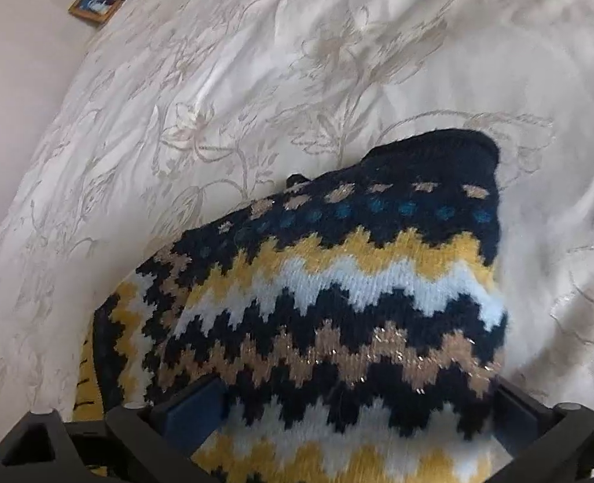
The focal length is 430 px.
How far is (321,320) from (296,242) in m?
0.04

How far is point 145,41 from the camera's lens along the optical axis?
21.87 inches

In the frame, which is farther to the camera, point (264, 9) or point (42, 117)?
point (42, 117)

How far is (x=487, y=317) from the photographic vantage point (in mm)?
109

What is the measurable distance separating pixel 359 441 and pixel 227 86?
28.7cm

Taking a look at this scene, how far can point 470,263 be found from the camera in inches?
4.55

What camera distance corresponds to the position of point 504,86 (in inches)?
6.59

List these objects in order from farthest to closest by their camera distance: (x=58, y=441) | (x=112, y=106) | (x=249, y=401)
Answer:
(x=112, y=106) → (x=249, y=401) → (x=58, y=441)

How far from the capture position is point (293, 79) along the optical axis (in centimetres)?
27.2

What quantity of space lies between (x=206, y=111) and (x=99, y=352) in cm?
19.7

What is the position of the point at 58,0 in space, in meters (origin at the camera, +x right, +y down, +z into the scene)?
(-0.968, -0.958, 1.313)

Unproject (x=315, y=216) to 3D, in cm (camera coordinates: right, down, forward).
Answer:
(0.7, -0.9, 15.7)

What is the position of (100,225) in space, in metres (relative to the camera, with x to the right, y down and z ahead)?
(-0.174, -0.017, 0.352)

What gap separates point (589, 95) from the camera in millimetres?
140

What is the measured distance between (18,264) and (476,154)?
1.814 ft

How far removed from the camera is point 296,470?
0.11 m

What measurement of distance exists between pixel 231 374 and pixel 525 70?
17.4cm

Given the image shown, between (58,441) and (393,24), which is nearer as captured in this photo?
(58,441)

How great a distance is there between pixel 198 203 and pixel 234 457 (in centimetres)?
17.5

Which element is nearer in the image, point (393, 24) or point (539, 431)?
point (539, 431)

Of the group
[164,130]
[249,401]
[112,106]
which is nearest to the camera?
[249,401]

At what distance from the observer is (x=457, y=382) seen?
3.91 inches

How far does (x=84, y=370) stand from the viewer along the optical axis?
0.21 meters
